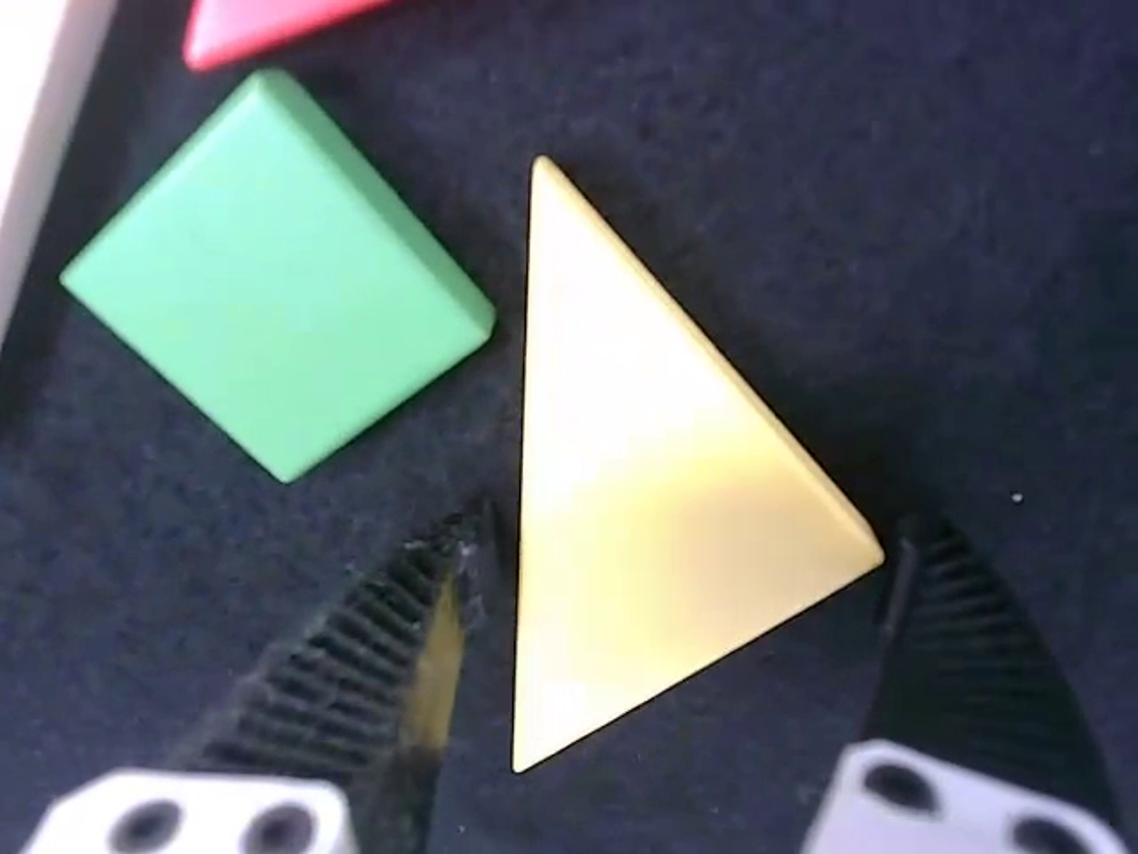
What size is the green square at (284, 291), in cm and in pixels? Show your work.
Physical size ≈ 3.6 cm
Edges: (183, 393), (388, 188)
Size in the image = √((388 − 183)² + (393 − 188)²) = 290 px
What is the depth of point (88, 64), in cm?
9.0
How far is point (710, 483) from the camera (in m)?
0.107
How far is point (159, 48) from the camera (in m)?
0.089
